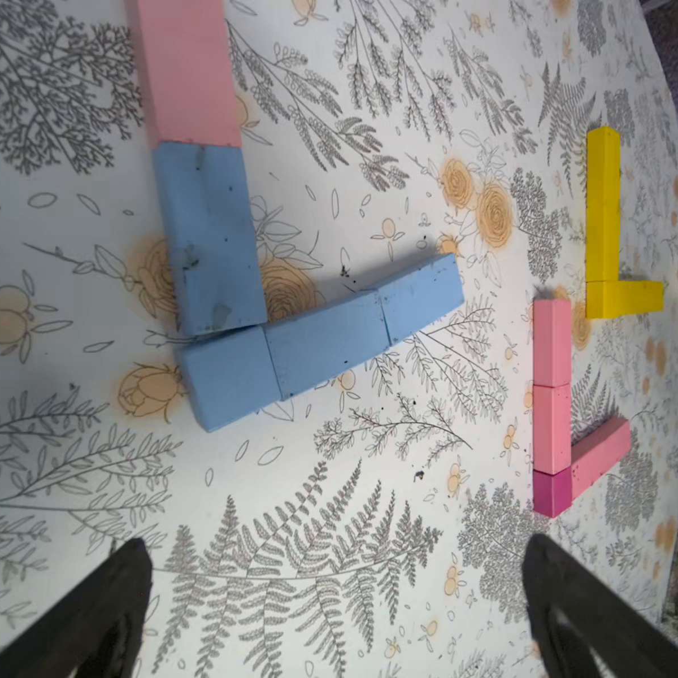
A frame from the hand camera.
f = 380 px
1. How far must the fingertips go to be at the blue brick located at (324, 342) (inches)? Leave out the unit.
3.2
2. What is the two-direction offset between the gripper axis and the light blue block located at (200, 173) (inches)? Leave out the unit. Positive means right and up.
(-1.8, 3.0)
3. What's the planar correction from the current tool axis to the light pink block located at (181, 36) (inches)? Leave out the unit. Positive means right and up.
(-1.9, 4.5)
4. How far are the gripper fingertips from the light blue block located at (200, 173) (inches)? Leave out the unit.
4.6
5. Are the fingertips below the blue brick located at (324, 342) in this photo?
yes
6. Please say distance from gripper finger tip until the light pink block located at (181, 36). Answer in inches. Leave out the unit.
6.1
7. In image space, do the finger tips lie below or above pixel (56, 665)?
above
